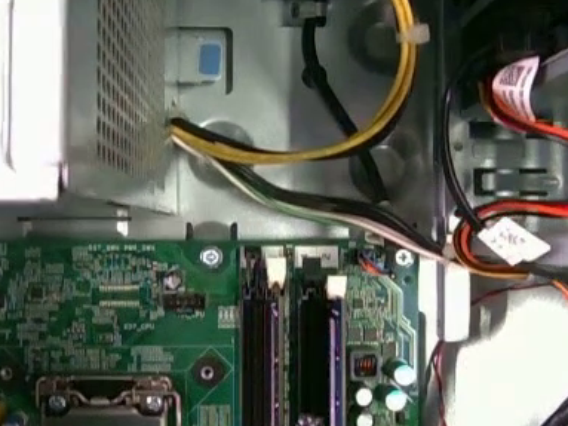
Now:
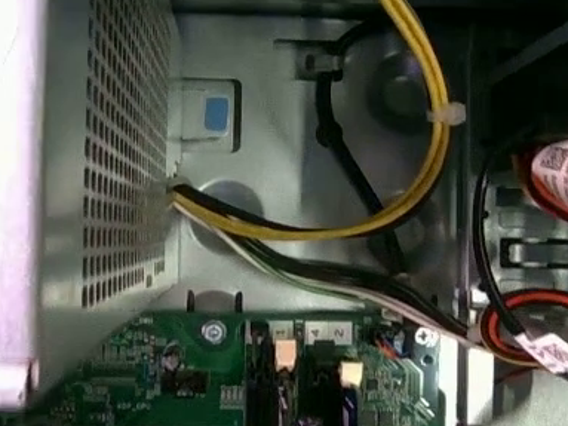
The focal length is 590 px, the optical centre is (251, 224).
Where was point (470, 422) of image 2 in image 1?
[449, 338]
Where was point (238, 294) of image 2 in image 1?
[233, 224]
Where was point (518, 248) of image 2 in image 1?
[490, 177]
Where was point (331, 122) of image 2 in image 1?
[316, 65]
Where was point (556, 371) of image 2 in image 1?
[515, 263]
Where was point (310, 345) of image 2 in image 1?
[300, 266]
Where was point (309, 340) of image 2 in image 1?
[298, 262]
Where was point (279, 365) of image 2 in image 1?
[271, 282]
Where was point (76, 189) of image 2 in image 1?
[91, 55]
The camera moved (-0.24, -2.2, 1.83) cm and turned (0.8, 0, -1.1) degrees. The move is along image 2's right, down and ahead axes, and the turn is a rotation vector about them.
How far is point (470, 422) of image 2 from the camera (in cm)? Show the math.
Same point in image 1: (449, 338)
Lens distortion: small
With the camera's turn undone = (449, 338) rotated by (-0.8, 0, 1.1) degrees = (447, 350)
Disparity in y = 350 - 422 = -72 px
Pixels from centre = 350 - 224 = 126 px
Depth = (focal length * move down - pixels from centre * move ahead) / disparity = (590 * (-2.2) - 126 * 1.83) / (-72) = (-1298 - 230.58) / (-72) = -1528.58 / (-72) = 21.2 cm
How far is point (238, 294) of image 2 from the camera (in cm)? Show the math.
Same point in image 1: (233, 224)
Lens distortion: small
With the camera's turn undone = (233, 224) rotated by (-0.8, 0, 1.1) degrees = (233, 232)
Disparity in y = 232 - 294 = -62 px
Pixels from centre = 232 - 224 = 8 px
Depth = (focal length * move down - pixels from centre * move ahead) / disparity = (590 * (-2.2) - 8 * 1.83) / (-62) = (-1298 - 14.64) / (-62) = -1312.64 / (-62) = 21.2 cm
